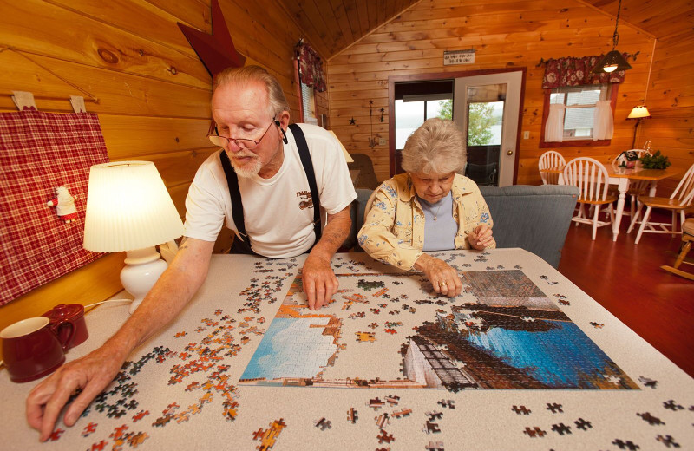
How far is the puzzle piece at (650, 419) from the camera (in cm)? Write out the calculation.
Opposite edges: (636, 413), (665, 424)
True span: about 5.8 cm
Span in the image = sqrt((665 - 636)^2 + (424 - 413)^2) = 31 px
Focal length: about 320 px
Distance from the camera = focal length * true span / span in the image = 320 * 5.8 / 31 = 59.9 cm
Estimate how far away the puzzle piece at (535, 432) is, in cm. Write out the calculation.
Opposite edges: (523, 432), (546, 432)
True span: about 4.4 cm
Span in the image = 546 - 523 = 23 px
Distance from the camera = focal length * true span / span in the image = 320 * 4.4 / 23 = 61.2 cm
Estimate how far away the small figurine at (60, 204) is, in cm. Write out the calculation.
Opposite edges: (55, 193), (77, 216)
True span: about 10.5 cm
Span in the image = sqrt((77 - 55)^2 + (216 - 193)^2) = 32 px
Distance from the camera = focal length * true span / span in the image = 320 * 10.5 / 32 = 105.0 cm
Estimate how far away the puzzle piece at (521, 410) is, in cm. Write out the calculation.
Opposite edges: (511, 408), (531, 411)
True span: about 4.1 cm
Span in the image = sqrt((531 - 511)^2 + (411 - 408)^2) = 20 px
Distance from the camera = focal length * true span / span in the image = 320 * 4.1 / 20 = 65.6 cm
